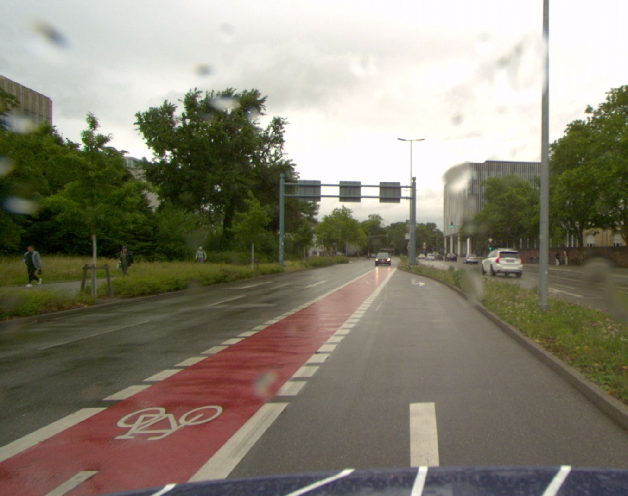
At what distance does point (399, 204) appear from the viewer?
3479 cm

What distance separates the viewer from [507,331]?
292 inches

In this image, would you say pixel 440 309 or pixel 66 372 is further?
pixel 440 309

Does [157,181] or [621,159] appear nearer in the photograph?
[621,159]

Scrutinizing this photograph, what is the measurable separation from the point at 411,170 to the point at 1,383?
3623 cm

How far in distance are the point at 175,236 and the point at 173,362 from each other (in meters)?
30.8

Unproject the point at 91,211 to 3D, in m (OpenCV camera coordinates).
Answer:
(-6.64, -1.14, 15.69)

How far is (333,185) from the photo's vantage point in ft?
116

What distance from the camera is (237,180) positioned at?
1694 inches

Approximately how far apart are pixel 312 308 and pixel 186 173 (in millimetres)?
33314

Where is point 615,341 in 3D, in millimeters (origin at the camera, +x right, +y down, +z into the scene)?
(4200, 1320, 5040)

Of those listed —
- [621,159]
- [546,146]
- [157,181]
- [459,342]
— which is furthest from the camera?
[157,181]

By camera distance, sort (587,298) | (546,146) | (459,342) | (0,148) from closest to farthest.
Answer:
(459,342), (546,146), (587,298), (0,148)

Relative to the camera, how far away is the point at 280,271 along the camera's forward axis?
32541 millimetres

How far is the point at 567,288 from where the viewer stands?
1706 centimetres

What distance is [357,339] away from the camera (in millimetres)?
8348

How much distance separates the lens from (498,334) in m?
7.74

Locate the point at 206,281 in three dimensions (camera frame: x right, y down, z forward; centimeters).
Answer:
(-461, 159, 2177)

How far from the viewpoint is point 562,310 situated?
358 inches

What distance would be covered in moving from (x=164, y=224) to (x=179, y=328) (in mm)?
27354

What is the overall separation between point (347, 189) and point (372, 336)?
91.1 ft

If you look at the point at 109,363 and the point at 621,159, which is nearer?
the point at 109,363

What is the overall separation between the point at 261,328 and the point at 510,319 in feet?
18.8
